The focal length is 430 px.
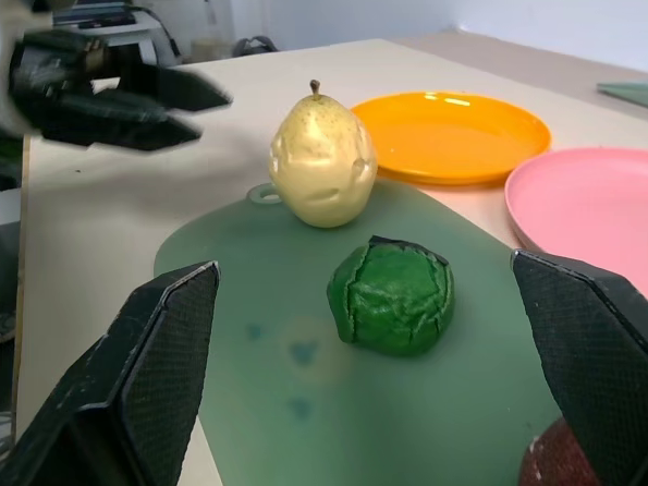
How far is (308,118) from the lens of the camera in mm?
276

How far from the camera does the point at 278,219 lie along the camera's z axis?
32.2cm

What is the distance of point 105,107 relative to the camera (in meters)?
0.232

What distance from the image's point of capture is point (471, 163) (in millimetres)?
397

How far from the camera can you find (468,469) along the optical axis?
0.168 meters

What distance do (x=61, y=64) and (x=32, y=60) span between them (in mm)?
15

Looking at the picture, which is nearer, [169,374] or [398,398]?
[169,374]

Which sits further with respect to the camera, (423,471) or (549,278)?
(423,471)

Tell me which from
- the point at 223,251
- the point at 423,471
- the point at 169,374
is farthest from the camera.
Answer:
the point at 223,251

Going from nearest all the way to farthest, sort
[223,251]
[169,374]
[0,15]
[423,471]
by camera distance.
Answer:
[169,374], [423,471], [0,15], [223,251]

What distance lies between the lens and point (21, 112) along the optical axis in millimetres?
242

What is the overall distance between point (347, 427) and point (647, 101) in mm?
593

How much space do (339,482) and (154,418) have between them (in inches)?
4.94

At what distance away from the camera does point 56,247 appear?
1.011 feet

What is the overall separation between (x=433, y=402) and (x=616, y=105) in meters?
0.533

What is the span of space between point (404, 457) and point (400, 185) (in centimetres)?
22.9

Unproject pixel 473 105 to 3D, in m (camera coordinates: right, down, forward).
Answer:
(0.171, -0.158, 0.495)

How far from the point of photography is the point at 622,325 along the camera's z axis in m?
0.066

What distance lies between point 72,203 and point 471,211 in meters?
0.322

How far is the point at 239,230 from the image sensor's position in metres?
0.312

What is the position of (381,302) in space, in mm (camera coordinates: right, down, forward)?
(25, 26, 192)

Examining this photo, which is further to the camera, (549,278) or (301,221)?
(301,221)

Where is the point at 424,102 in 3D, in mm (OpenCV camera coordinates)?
(118, -166, 512)
